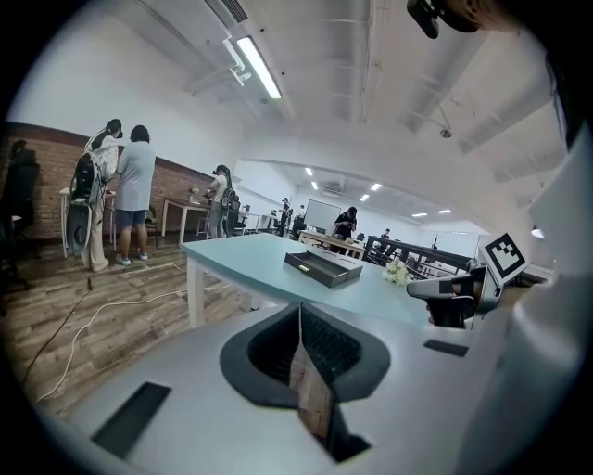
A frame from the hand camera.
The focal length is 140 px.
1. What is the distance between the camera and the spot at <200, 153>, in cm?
approximately 226 centimetres
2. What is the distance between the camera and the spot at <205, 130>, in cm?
approximately 213 centimetres
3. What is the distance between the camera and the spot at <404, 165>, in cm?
approximately 232 centimetres
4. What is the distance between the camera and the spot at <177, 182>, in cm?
approximately 212 centimetres
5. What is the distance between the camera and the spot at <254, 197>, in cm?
approximately 455 centimetres
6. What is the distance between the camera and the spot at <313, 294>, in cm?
approximately 37 centimetres
